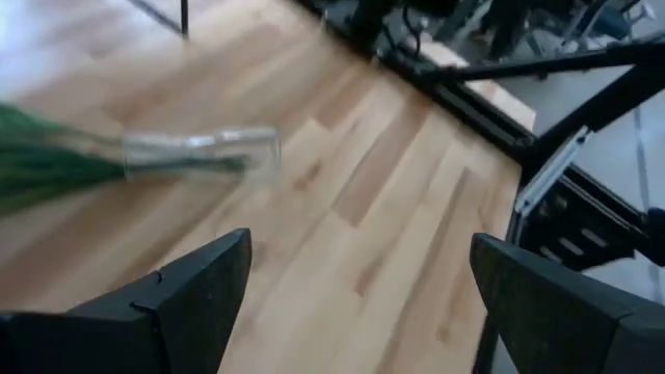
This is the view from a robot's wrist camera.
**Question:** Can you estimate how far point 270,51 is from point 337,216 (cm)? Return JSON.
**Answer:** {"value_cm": 27.7}

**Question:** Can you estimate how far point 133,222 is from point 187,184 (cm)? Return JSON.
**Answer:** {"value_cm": 6.3}

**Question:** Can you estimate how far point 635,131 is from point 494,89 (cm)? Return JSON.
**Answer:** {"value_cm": 313.4}

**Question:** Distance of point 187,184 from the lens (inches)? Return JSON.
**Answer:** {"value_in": 13.8}

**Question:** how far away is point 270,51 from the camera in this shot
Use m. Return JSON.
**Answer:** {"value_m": 0.499}

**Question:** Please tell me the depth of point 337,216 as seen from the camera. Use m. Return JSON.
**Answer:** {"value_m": 0.395}

